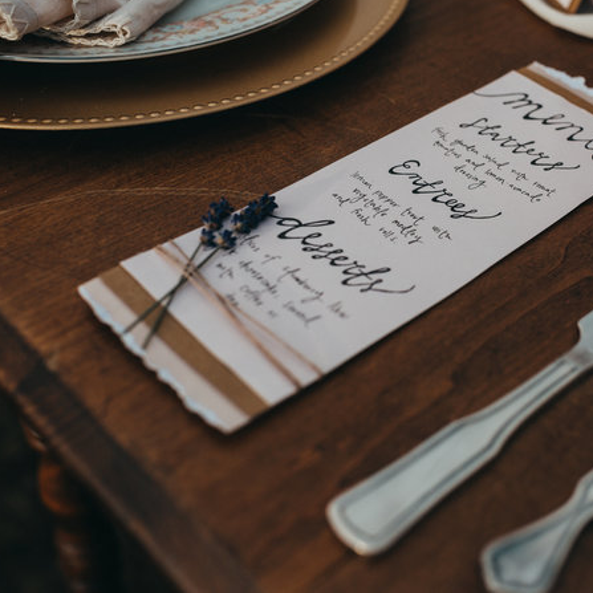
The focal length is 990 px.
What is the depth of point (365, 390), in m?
0.360
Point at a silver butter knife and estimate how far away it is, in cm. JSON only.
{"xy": [499, 419], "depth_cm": 34.7}
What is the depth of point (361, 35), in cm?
50.5
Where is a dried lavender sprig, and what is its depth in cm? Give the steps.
Pixel: (216, 243)
Endpoints: (142, 345), (264, 194)
Span in pixels = √((264 - 142)² + (345 - 194)²) = 194 px
Physical span ≈ 7.9 cm
Depth = focal length × physical span / span in pixels = 990 × 7.9 / 194 = 40.3 cm
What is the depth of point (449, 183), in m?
0.445
